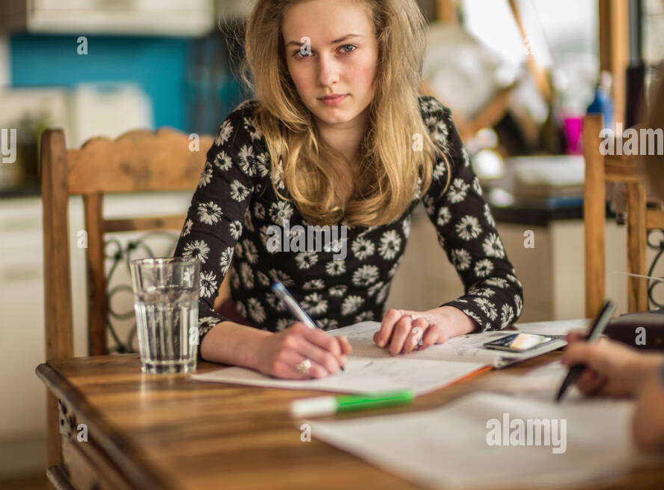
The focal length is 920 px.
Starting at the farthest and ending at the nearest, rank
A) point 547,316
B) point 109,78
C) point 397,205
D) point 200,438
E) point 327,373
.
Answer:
point 109,78, point 547,316, point 397,205, point 327,373, point 200,438

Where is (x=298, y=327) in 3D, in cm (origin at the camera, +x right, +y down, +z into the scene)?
(-4, 9, 96)

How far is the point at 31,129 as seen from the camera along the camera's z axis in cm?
331

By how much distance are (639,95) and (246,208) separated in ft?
4.62

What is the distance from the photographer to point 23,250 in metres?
2.65

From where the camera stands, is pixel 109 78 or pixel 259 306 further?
pixel 109 78

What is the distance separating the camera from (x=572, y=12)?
3.21 meters

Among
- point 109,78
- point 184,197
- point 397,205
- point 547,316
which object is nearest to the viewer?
point 397,205

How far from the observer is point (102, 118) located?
3.46 m

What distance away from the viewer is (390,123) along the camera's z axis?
4.81 ft

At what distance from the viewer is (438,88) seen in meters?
3.17

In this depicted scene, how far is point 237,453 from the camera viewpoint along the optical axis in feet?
2.21

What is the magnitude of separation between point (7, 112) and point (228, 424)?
2841 mm

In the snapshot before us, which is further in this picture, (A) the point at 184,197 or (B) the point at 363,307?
(A) the point at 184,197

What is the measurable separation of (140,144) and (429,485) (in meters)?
1.05

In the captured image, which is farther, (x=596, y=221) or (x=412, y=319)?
(x=596, y=221)

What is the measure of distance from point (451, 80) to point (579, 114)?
0.45 m

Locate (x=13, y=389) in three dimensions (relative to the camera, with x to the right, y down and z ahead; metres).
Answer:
(-0.93, 0.42, 2.65)

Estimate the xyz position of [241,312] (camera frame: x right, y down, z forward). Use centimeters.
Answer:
(-16, 12, 163)

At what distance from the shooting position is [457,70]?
3.19m

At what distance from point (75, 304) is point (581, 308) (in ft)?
4.80

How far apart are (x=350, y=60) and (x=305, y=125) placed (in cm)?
14

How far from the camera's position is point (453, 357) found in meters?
1.02
